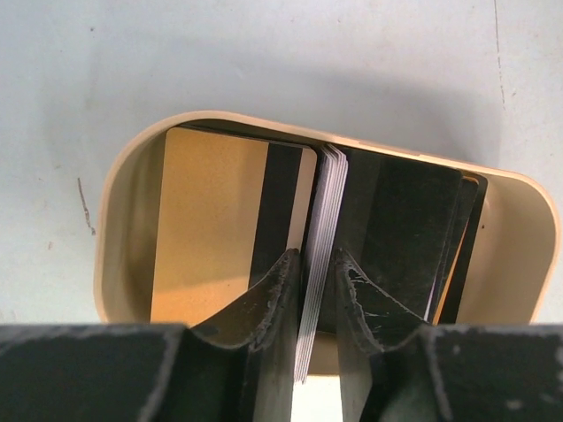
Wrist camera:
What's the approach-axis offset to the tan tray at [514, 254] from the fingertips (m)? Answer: About 0.026 m along the axis.
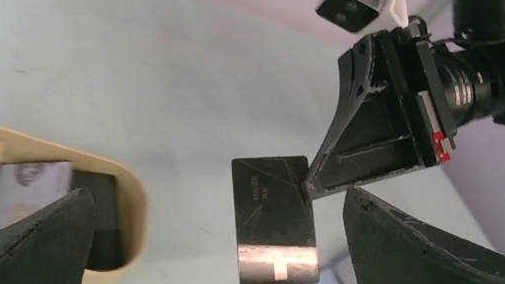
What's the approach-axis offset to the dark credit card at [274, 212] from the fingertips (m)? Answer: About 0.062 m along the axis.
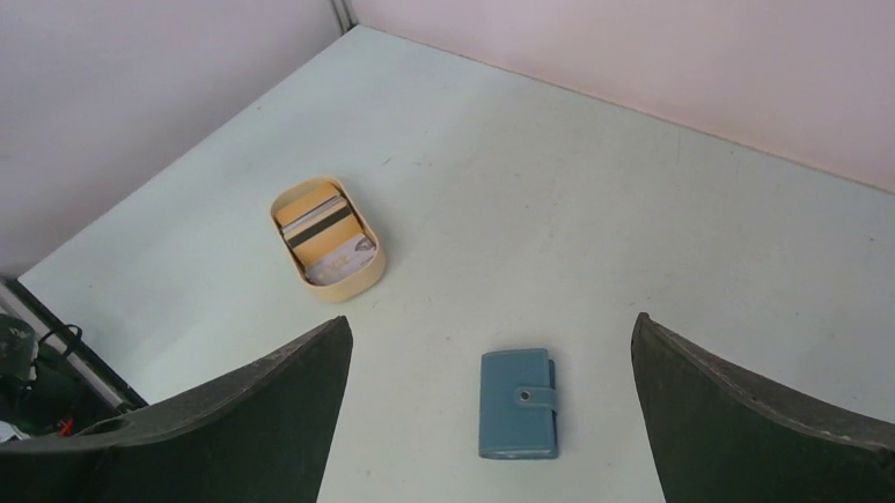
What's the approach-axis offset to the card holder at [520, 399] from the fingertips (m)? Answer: About 0.128 m along the axis.
